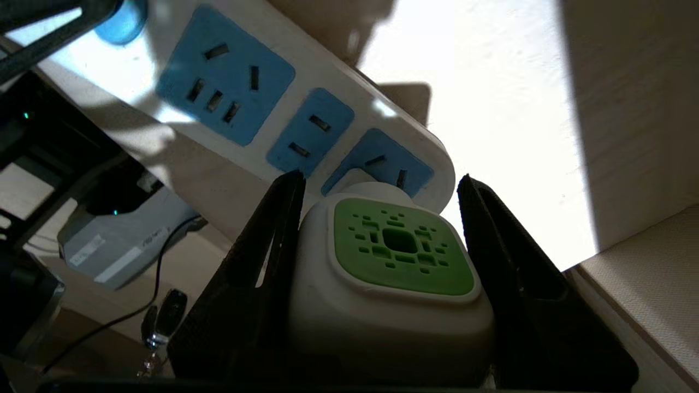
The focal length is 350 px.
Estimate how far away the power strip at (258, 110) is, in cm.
13.8
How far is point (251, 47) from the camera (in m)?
0.125
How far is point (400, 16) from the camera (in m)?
0.144
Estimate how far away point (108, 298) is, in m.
1.265
